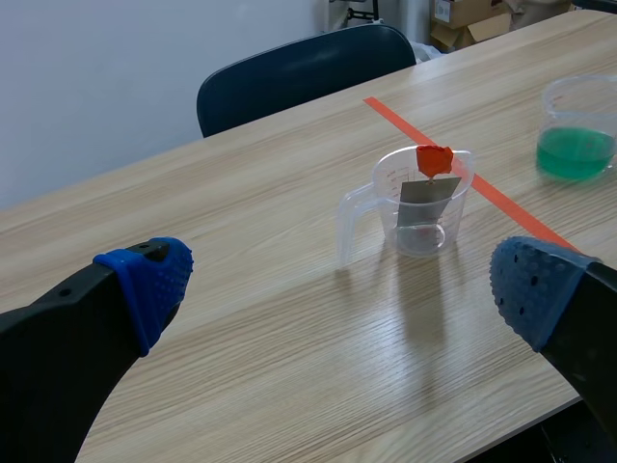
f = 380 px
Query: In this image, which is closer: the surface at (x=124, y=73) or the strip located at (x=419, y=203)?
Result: The strip located at (x=419, y=203).
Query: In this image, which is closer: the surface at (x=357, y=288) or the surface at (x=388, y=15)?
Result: The surface at (x=357, y=288).
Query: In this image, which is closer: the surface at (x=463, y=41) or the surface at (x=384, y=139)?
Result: The surface at (x=384, y=139).
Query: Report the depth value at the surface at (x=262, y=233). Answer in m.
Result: 0.462 m.
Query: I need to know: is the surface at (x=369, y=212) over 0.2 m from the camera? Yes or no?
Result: Yes.
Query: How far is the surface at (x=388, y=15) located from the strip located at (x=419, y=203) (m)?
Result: 2.744 m.
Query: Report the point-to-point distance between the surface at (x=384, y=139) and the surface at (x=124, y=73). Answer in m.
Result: 0.636 m.
